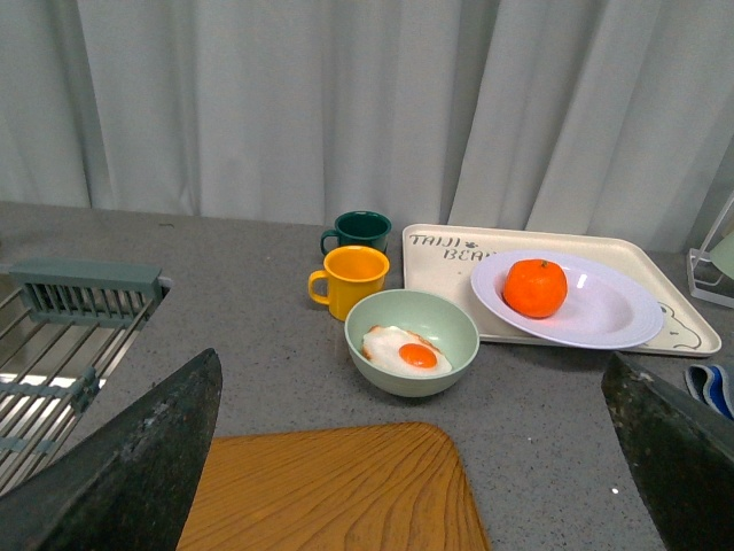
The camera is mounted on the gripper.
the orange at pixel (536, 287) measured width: 7.1 cm
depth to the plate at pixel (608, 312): 58.5 cm
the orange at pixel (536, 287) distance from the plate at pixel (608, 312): 12.7 cm
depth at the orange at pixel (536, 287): 53.6 cm
